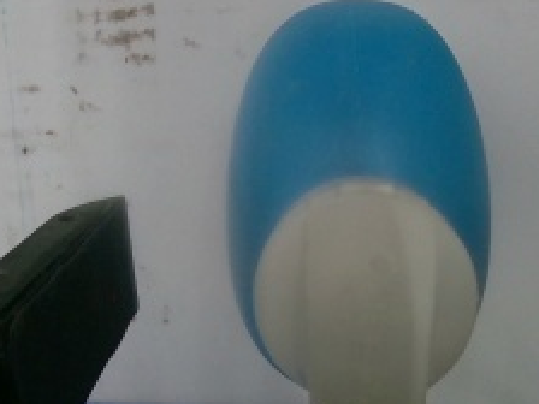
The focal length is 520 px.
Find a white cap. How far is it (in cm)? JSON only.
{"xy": [366, 282], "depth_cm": 6.8}
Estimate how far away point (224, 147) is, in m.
0.262
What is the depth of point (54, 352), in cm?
7.1
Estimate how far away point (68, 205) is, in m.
0.273
